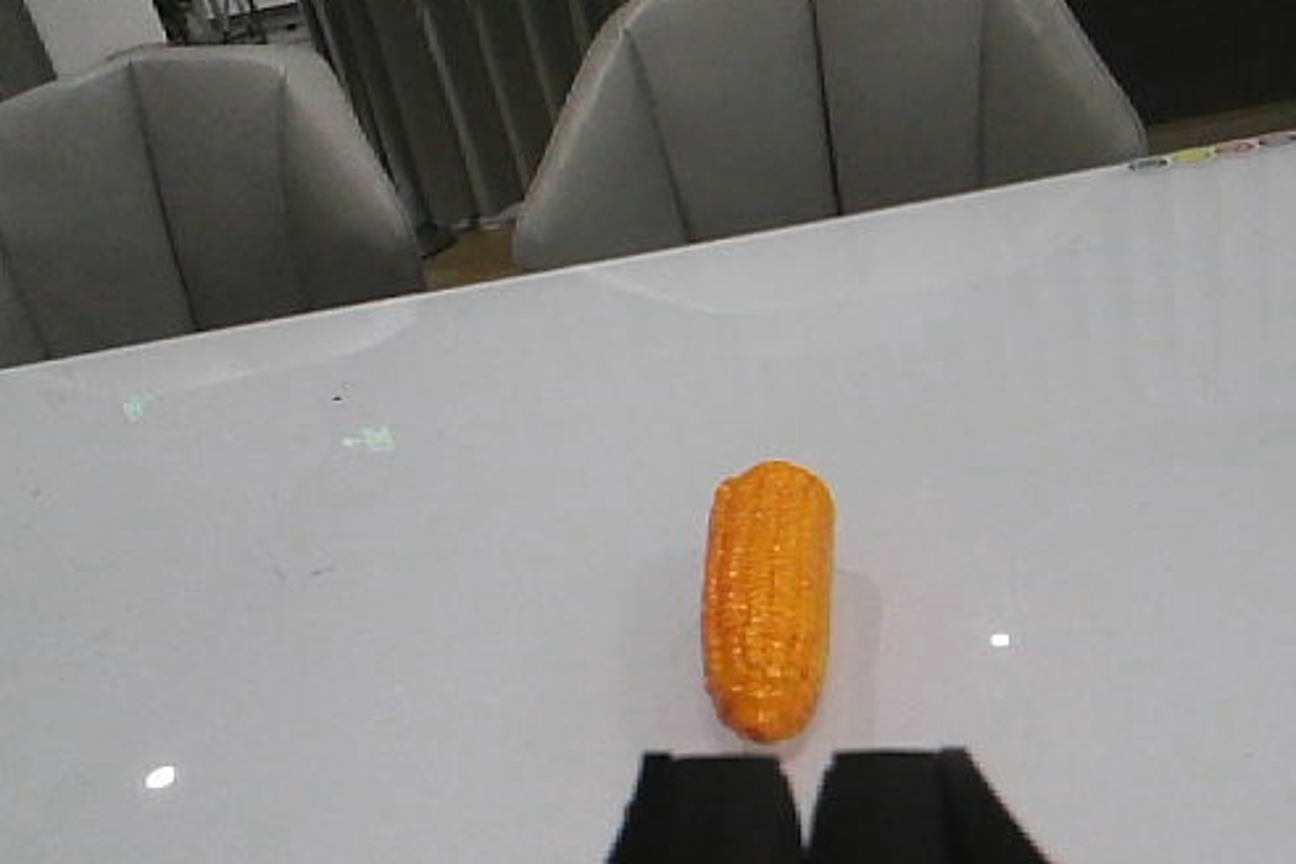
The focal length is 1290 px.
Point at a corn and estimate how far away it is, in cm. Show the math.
Pixel: (775, 514)
Endpoints: (705, 598), (829, 604)
Apparent span = sqrt((829 - 705)**2 + (604 - 598)**2) = 124 px
True span ~ 4.0 cm
Distance from the camera = focal length * true span / apparent span = 1290 * 4.0 / 124 = 41.6 cm
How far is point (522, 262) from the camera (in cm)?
98.9
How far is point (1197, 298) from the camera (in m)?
0.641
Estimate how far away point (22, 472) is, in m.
0.732
